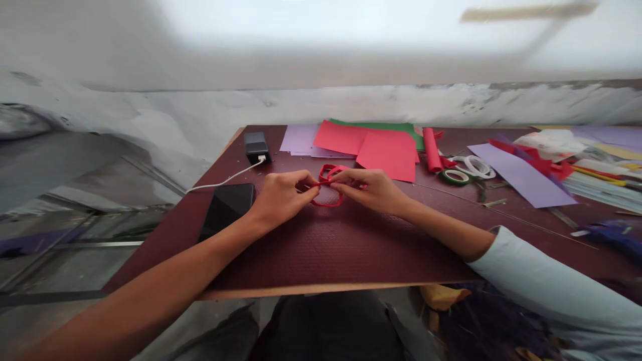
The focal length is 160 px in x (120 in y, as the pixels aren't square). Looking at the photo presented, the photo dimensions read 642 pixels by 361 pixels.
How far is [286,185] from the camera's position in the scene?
20.9 cm

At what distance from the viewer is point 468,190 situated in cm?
35.8

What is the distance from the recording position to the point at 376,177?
9.02 inches

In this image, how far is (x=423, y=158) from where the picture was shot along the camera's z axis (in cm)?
43.9

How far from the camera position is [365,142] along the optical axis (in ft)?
1.51

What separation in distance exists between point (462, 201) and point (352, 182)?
248 millimetres

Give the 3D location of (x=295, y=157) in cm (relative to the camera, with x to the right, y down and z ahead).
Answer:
(-6.0, -8.3, 43.3)

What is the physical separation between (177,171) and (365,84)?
1035 millimetres

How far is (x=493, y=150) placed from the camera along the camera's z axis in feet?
1.48

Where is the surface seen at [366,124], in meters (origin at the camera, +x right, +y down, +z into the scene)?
(0.188, -0.287, 0.602)

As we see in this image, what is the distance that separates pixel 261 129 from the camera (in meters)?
0.56

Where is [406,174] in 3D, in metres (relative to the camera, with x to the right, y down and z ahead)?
(0.214, -0.020, 0.375)

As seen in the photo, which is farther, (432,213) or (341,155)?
(341,155)

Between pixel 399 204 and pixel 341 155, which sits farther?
pixel 341 155

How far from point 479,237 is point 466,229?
1.7cm

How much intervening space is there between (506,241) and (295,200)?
280 mm

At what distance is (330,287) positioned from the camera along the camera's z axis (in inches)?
8.27

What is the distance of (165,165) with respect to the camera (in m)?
0.80

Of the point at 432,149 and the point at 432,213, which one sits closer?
the point at 432,213

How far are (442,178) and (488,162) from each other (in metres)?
0.17

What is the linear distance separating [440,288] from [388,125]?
1062 millimetres
